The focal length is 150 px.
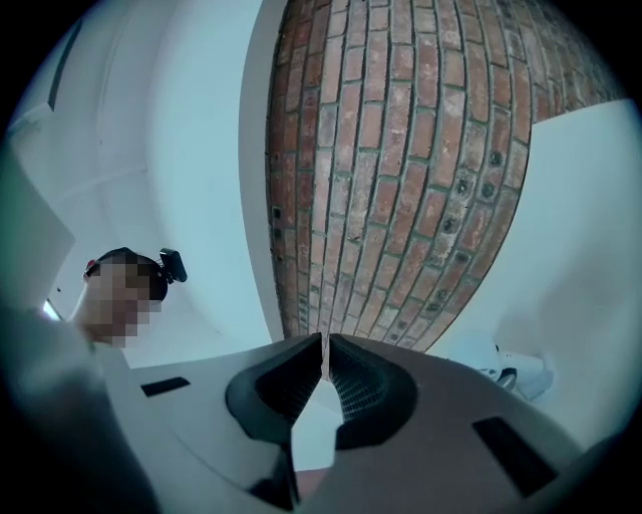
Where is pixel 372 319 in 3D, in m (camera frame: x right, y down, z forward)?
(0.182, 0.230, 0.515)

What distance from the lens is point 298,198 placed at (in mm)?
448

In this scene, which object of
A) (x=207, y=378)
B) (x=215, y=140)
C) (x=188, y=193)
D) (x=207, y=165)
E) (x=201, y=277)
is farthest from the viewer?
(x=201, y=277)

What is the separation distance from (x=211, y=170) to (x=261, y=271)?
37.7cm

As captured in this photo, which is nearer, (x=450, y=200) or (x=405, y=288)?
(x=450, y=200)

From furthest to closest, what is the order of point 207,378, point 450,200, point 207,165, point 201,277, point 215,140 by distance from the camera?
1. point 201,277
2. point 207,165
3. point 215,140
4. point 450,200
5. point 207,378

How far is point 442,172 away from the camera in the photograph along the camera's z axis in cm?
25.0

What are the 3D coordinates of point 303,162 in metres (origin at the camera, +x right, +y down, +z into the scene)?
(-0.054, -0.268, 0.388)

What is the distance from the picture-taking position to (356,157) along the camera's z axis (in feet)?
1.064

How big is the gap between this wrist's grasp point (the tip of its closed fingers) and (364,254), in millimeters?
349

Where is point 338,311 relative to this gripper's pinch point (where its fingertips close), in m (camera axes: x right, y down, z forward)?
(0.070, 0.166, 0.475)

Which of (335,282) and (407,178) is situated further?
(335,282)

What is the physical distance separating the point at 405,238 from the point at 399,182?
5.40 inches

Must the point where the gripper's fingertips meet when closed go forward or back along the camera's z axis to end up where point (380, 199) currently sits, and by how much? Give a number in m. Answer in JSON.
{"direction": "forward", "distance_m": 0.237}

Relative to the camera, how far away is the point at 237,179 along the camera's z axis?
1.101 ft

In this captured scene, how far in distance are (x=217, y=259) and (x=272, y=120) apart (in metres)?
0.562

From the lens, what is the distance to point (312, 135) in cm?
34.2

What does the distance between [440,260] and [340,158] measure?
0.363m

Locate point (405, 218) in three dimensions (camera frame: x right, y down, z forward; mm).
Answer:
(200, -92, 333)

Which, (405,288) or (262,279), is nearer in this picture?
(405,288)

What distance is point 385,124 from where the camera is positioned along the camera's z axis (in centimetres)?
26.1

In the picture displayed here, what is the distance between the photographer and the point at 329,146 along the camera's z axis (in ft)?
1.110

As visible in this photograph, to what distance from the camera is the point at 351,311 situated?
1.801ft

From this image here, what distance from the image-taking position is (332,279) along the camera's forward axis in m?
0.523

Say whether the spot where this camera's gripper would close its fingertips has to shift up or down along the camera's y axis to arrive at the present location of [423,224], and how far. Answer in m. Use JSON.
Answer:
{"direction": "up", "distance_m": 0.130}

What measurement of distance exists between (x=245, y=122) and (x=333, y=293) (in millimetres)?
591

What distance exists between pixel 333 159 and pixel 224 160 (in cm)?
29.6
